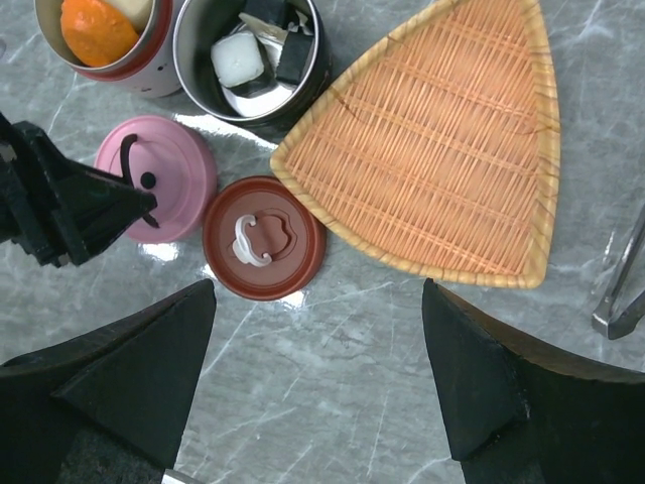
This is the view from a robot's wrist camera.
Q1. State whether the food appears left or right of the gripper.
A1. left

Q2. Based on this wrist cam shot, is the woven tray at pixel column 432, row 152 left of where the TCP is now? Reply YES or NO.
A2. NO

Q3. Can you confirm the lunch box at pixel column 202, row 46 lies to the right of the end effector? Reply YES or NO.
A3. NO

Q4. How far forward along the gripper's pointing direction does the woven tray sit relative to the gripper's fingertips?
A4. 19.0 centimeters

